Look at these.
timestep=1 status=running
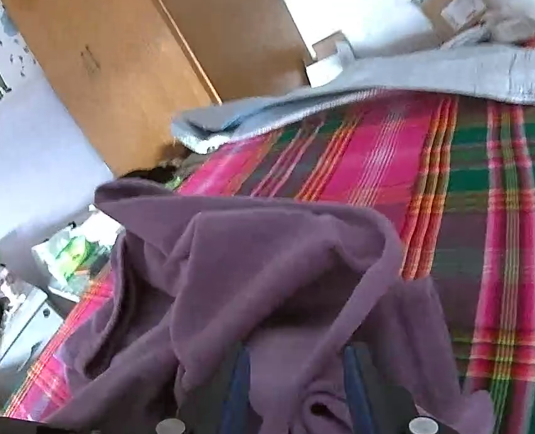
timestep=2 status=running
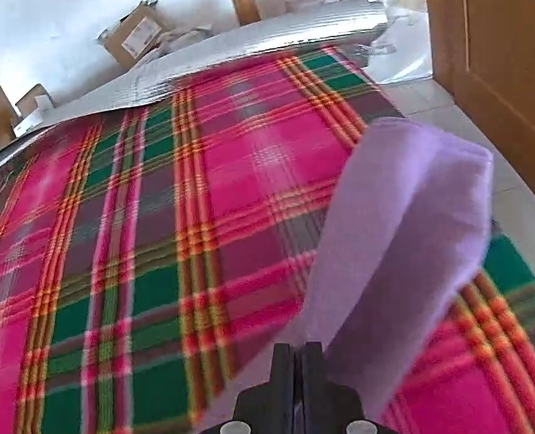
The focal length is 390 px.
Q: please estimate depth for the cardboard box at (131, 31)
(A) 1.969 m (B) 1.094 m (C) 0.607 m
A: (B) 1.094 m
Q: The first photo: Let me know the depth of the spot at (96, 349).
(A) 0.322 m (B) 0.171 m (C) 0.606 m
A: (A) 0.322 m
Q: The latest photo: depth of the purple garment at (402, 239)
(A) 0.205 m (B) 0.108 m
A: (A) 0.205 m
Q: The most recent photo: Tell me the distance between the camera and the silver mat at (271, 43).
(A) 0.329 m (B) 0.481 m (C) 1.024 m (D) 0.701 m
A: (B) 0.481 m
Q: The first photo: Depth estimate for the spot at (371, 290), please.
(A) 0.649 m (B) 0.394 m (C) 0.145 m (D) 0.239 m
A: (C) 0.145 m
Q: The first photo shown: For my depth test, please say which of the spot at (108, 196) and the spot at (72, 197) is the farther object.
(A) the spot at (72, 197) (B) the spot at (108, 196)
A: (A) the spot at (72, 197)
